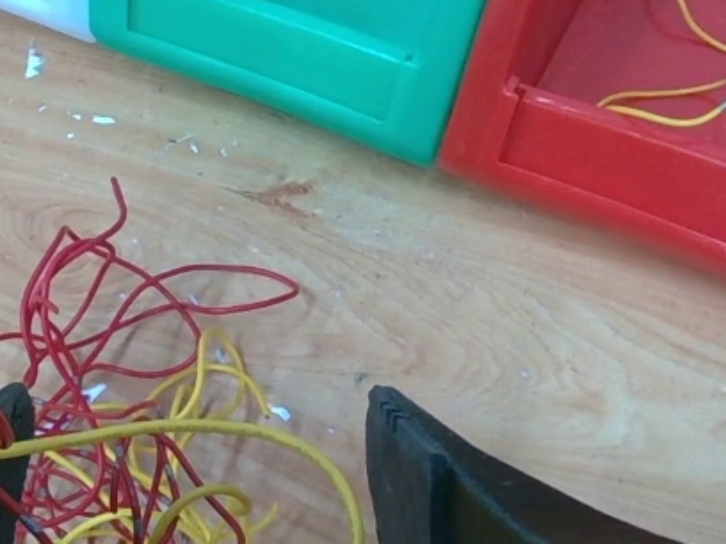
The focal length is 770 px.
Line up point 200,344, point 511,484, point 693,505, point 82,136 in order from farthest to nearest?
point 82,136 > point 200,344 > point 693,505 > point 511,484

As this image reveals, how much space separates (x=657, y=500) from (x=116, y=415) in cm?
15.4

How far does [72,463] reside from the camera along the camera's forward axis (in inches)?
8.16

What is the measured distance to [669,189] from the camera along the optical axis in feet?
0.65

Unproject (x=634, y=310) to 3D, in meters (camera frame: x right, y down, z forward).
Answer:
(0.074, 0.011, 0.227)

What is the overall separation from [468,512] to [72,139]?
0.736 ft

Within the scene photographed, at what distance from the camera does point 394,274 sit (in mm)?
237

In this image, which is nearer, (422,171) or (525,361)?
(525,361)

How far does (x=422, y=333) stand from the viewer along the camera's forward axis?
230mm

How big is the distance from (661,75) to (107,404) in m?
0.20

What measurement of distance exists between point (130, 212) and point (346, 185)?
0.240 ft

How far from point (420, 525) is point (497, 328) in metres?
0.13

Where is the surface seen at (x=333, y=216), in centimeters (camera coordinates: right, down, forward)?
(-1.0, -1.8, 24.5)

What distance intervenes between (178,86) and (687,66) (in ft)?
0.53

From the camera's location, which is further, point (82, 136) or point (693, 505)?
point (82, 136)

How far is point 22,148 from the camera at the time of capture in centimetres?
26.6

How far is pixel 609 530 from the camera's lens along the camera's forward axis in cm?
8.6

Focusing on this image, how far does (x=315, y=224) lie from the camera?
24.5cm

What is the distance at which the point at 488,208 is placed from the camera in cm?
24.1

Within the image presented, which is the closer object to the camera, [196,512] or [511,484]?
[511,484]

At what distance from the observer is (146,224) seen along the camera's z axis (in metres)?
0.25

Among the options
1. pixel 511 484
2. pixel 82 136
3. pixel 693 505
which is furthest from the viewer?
pixel 82 136

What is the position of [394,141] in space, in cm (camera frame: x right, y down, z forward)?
(0.8, -3.6, 21.7)
